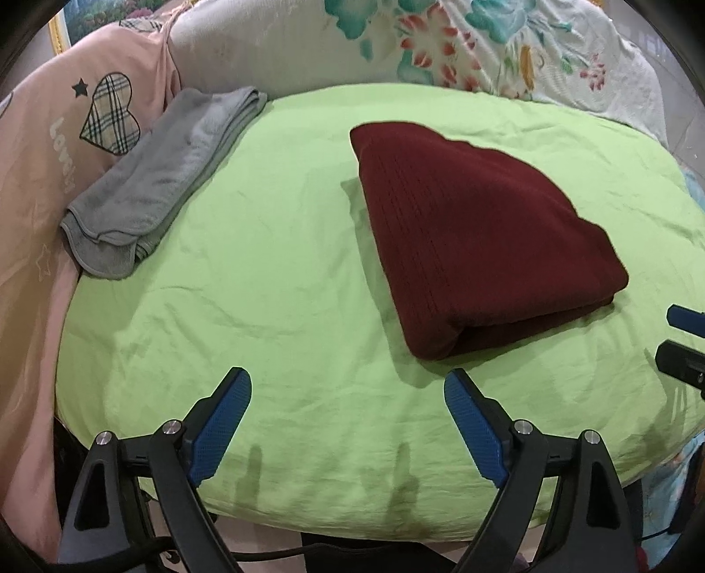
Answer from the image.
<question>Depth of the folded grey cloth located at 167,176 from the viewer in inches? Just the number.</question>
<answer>13.8</answer>
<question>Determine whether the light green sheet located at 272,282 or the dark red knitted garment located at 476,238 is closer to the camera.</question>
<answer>dark red knitted garment</answer>
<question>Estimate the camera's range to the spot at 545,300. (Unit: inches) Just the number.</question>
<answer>6.2</answer>
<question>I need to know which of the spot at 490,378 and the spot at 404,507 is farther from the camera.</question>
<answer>spot at 490,378</answer>
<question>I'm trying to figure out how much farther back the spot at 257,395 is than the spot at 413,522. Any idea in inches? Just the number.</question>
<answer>2.4</answer>
